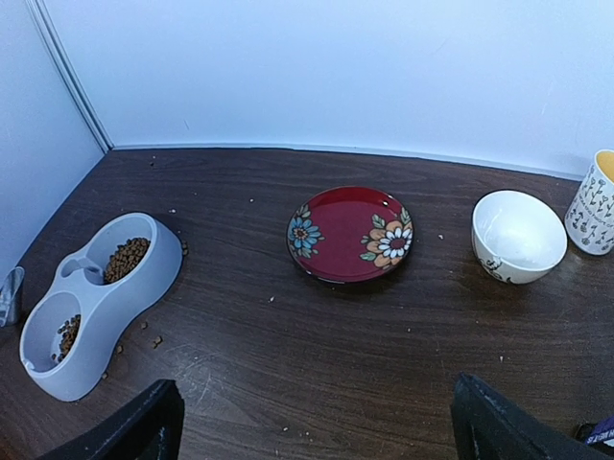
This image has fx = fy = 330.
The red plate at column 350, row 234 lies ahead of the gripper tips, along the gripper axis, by 31.2 cm.
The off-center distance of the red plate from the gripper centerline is 4.7 cm right.
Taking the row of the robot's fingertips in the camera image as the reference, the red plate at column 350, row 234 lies above it.
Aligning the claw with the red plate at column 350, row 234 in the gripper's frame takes 4.7 cm right and 8.5 cm down.
